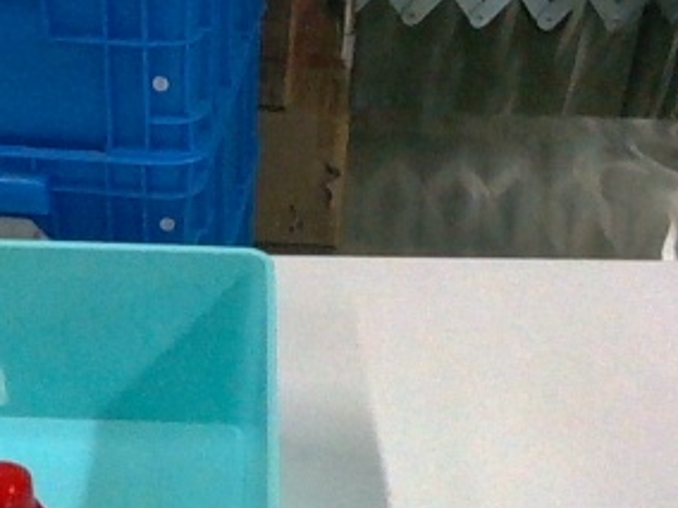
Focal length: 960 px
How far is pixel column 5, row 98 from me, looking through this camera? Use a full sentence.

The distance from the camera to pixel column 5, row 98 is 63.6 cm.

How far is pixel column 538, row 497 from me, looking through this camera? Use a full sentence.

The distance from the camera to pixel column 538, row 497 is 47.1 cm.

How far is pixel column 232, row 203 from me, looking through this camera? Use a full sentence.

The distance from the camera to pixel column 232, row 203 is 86.6 cm.

How far is pixel column 218, row 385 from me, looking through this camera? Use a full sentence.

The distance from the camera to pixel column 218, row 385 is 47.3 cm.

How far is pixel column 151, row 490 from me, looking through this camera? Use a full sentence.

The distance from the camera to pixel column 151, row 490 is 44.2 cm.

